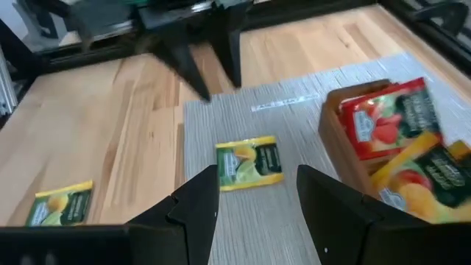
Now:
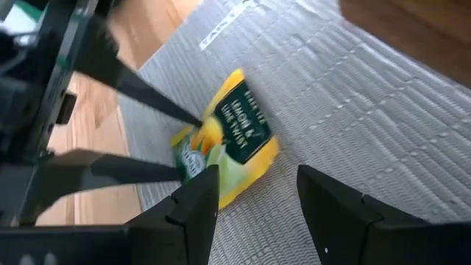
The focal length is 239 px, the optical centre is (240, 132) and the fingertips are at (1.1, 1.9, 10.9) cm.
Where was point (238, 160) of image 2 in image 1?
[259, 173]
